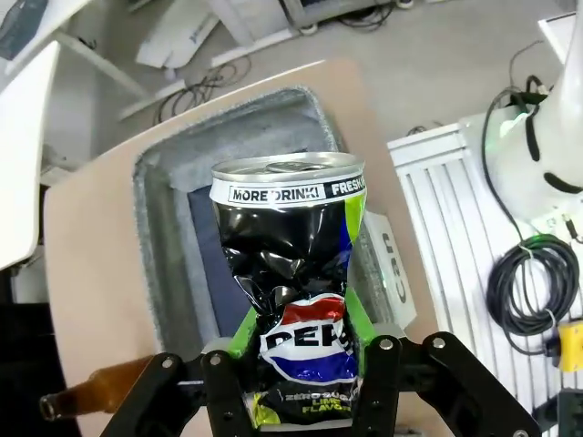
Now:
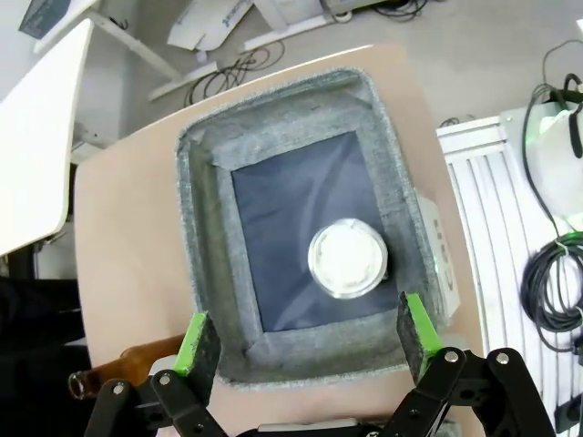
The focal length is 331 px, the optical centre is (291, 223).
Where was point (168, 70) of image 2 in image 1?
[137, 89]
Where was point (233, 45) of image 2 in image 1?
[201, 61]
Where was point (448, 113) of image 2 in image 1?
[413, 122]
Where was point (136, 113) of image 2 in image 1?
[106, 133]
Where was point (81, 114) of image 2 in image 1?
[51, 136]
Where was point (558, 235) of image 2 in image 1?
[522, 239]
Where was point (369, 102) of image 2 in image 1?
[317, 120]
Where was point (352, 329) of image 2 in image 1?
hidden
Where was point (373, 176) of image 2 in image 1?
hidden
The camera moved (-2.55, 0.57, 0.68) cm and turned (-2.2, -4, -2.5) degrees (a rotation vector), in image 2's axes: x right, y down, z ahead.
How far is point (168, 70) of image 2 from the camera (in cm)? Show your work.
Same point in image 1: (137, 89)
Lens distortion: too large to triangulate
Estimated depth ≈ 141.4 cm
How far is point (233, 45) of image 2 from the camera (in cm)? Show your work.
Same point in image 1: (201, 61)
Lens distortion: too large to triangulate
Estimated depth ≈ 144.8 cm
